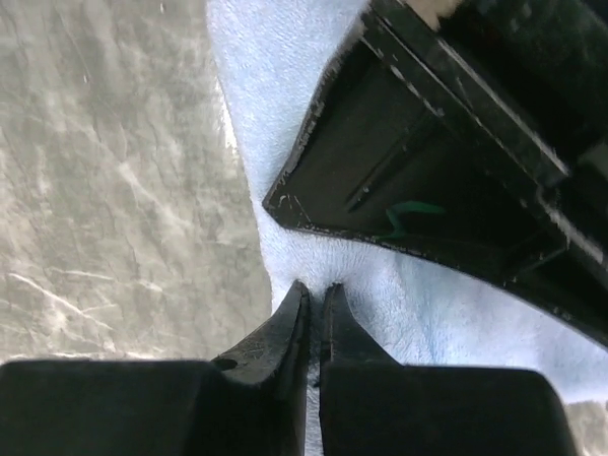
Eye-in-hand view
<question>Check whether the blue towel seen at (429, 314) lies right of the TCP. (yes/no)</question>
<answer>yes</answer>
